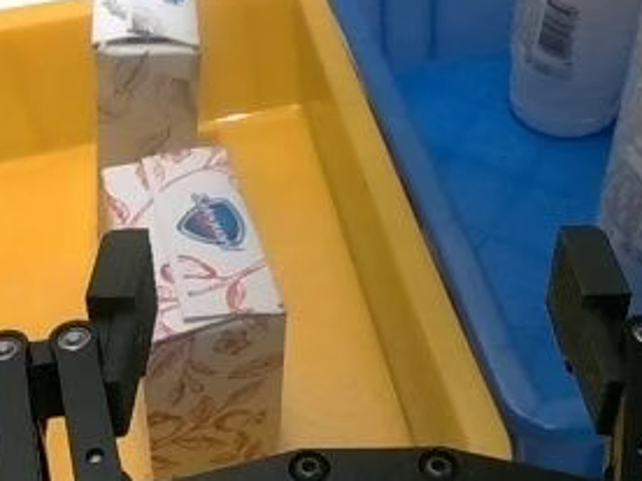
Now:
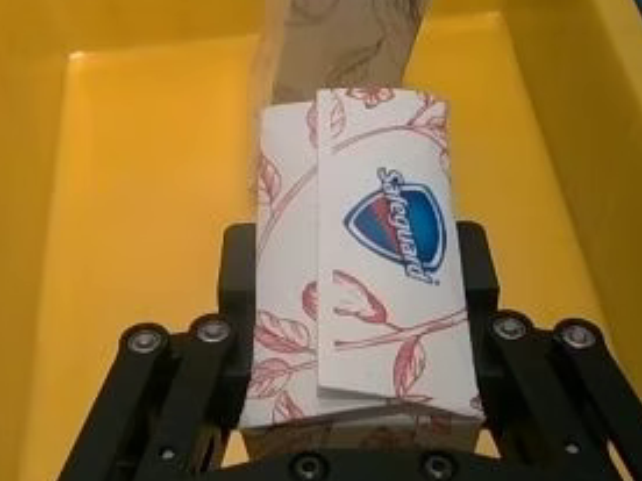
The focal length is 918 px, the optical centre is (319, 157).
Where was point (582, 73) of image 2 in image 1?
[337, 139]
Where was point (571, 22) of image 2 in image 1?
[327, 103]
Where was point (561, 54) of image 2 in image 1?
[327, 128]
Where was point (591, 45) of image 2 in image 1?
[336, 117]
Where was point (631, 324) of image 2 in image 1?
[382, 321]
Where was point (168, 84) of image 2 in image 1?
[33, 188]
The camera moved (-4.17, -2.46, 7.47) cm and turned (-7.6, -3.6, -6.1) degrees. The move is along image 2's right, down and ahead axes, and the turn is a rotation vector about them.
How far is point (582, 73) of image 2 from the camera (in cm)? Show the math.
Match in image 1: (337, 139)
Lens distortion: small
Without the rotation = (337, 139) rotated by (7.6, 3.6, 6.1) degrees = (404, 21)
Disparity in x = 404 - 582 = -178 px
Pixels from centre = 404 - 319 = 85 px
Depth = (focal length · move right - pixels from centre · move ahead) / disparity = (918 · (-4.17) - 85 · 7.47) / (-178) = (-3828.06 - 634.95) / (-178) = -4463.01 / (-178) = 25.1 cm
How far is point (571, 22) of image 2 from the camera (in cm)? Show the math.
Match in image 1: (327, 103)
Lens distortion: small
Without the rotation = (327, 103) rotated by (7.6, 3.6, 6.1) degrees = (398, -17)
Disparity in x = 398 - 571 = -173 px
Pixels from centre = 398 - 319 = 79 px
Depth = (focal length · move right - pixels from centre · move ahead) / disparity = (918 · (-4.17) - 79 · 7.47) / (-173) = (-3828.06 - 590.13) / (-173) = -4418.19 / (-173) = 25.5 cm
